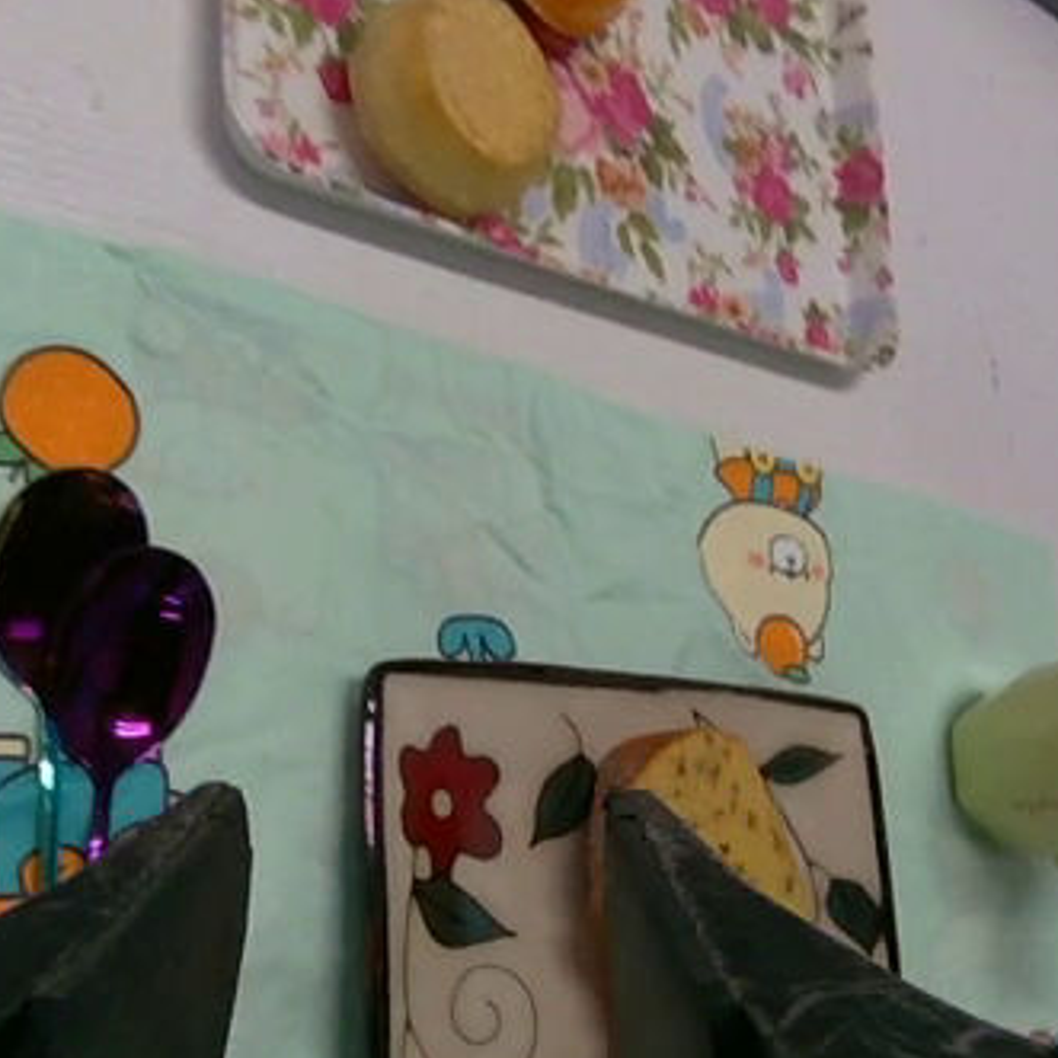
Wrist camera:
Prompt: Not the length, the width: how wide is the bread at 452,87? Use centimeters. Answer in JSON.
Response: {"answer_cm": 6.0}

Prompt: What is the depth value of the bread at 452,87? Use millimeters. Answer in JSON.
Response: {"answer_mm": 353}

